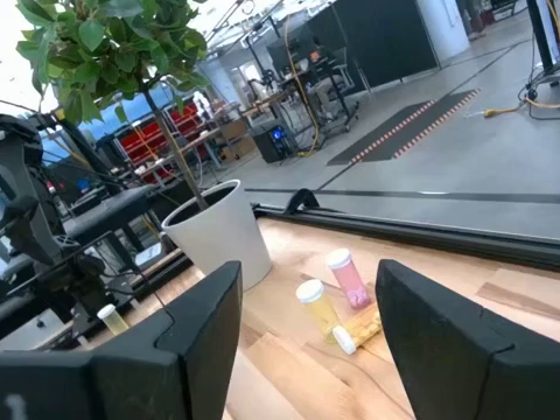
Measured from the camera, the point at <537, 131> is 246.3 cm away.
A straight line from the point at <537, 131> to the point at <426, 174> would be 73.3 cm long.
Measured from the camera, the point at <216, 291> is 8.4 cm away.
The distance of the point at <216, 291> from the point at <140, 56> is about 45.0 cm.
